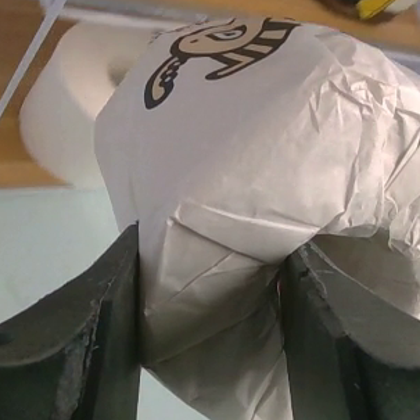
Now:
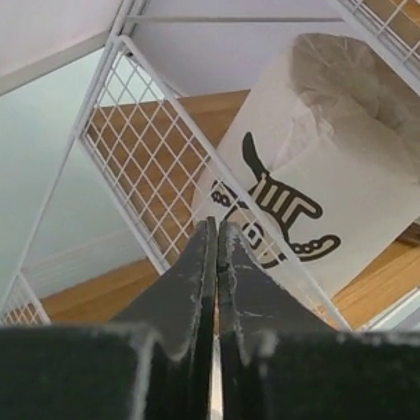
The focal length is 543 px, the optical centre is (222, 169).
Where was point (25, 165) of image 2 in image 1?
out of view
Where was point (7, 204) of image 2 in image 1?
out of view
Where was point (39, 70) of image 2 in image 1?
out of view
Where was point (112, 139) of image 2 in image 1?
out of view
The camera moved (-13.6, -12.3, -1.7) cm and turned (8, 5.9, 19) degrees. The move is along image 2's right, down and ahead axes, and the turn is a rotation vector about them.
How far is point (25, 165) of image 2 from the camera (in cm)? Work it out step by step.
Same point in image 1: out of view, so can't triangulate
Estimated depth ≈ 59.4 cm
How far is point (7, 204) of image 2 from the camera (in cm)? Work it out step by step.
Same point in image 1: out of view, so can't triangulate
Estimated depth ≈ 55.1 cm
